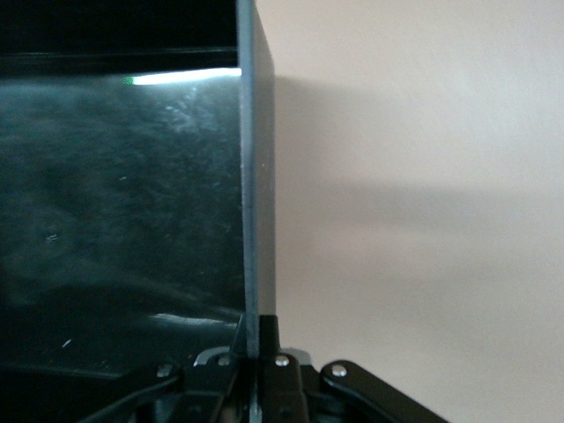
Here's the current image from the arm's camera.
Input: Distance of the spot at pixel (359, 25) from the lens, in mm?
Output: Somewhere near 231 mm.
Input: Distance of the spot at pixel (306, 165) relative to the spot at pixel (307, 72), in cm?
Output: That's roughly 6 cm.
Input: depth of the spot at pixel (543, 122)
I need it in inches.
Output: 10 in.
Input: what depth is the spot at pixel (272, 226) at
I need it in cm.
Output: 19 cm from the camera.
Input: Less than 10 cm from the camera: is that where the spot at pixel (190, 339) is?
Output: No.
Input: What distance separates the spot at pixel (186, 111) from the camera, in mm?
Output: Depth: 214 mm.
